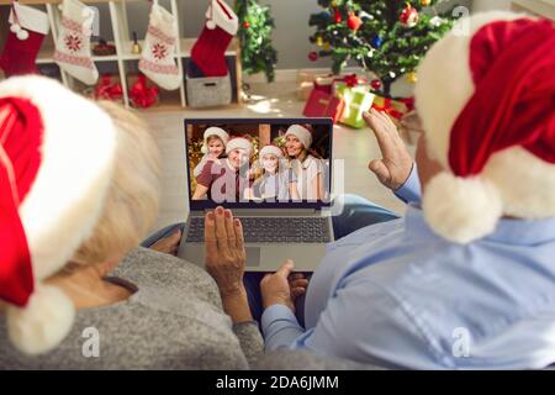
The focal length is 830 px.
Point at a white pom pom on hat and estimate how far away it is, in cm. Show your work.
Pixel: (461, 206)
Opposite edges: (423, 198), (501, 215)
Span in pixels = √((501 - 423)² + (215 - 198)²) = 80 px
True span ≈ 11.2 cm
Distance from the camera = focal length · true span / span in pixels = 830 · 11.2 / 80 = 116.2 cm
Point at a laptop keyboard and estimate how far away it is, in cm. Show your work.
Pixel: (271, 230)
Opposite edges: (188, 230), (328, 230)
Span in pixels = 328 - 188 = 140 px
True span ≈ 31.8 cm
Distance from the camera = focal length · true span / span in pixels = 830 · 31.8 / 140 = 188.5 cm
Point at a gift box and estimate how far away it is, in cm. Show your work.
Pixel: (354, 103)
Opposite edges: (345, 83), (357, 127)
Span in pixels = √((357 - 345)² + (127 - 83)²) = 46 px
True span ≈ 18.9 cm
Distance from the camera = focal length · true span / span in pixels = 830 · 18.9 / 46 = 341.0 cm
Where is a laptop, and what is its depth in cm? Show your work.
Pixel: (262, 187)
Opposite edges: (185, 120), (324, 245)
Span in pixels = √((324 - 185)² + (245 - 120)²) = 187 px
True span ≈ 42.1 cm
Distance from the camera = focal length · true span / span in pixels = 830 · 42.1 / 187 = 186.9 cm
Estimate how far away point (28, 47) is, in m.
3.419
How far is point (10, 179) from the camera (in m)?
1.138
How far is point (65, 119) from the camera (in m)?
1.202
